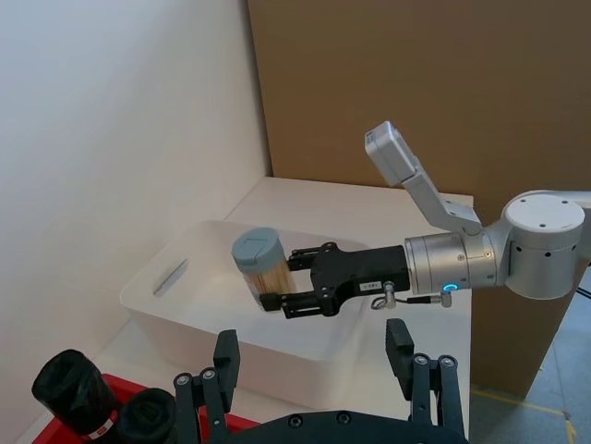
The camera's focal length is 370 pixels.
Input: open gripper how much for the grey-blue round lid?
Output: ~0.048 m
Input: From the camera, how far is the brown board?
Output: ~0.668 m
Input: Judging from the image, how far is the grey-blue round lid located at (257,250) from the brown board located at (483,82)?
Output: ~0.565 m
